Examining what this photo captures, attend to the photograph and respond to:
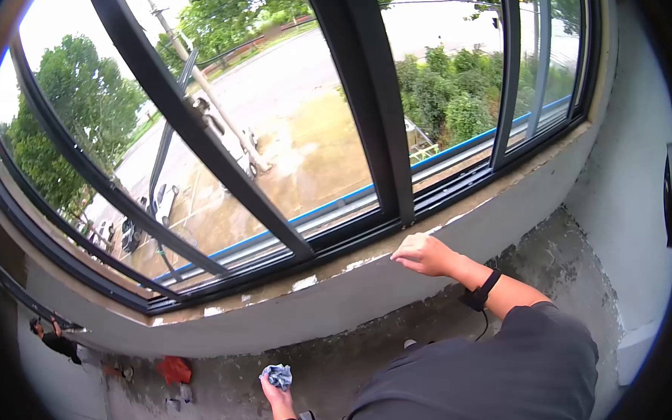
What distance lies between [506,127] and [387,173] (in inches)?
15.75

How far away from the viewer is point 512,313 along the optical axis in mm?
282

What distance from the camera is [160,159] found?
2.465ft

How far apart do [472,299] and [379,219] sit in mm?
368

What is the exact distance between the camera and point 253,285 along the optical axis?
73.0 centimetres

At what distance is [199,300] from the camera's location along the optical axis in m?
0.737

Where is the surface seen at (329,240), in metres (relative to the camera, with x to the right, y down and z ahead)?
(-0.019, 0.092, 0.706)

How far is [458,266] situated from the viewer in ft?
1.392

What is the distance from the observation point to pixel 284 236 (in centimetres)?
57.8

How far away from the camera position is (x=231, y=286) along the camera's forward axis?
72.3 centimetres

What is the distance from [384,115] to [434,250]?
288mm

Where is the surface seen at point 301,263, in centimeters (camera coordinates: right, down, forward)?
(-10.9, 17.1, 72.2)

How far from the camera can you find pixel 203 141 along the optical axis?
323 millimetres

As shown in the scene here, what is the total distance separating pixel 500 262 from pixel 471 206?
121.2 cm

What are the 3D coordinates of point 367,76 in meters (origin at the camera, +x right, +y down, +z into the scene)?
(0.051, -0.208, 0.317)

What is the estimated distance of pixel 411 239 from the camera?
1.667 feet

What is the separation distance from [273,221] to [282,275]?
0.287 metres
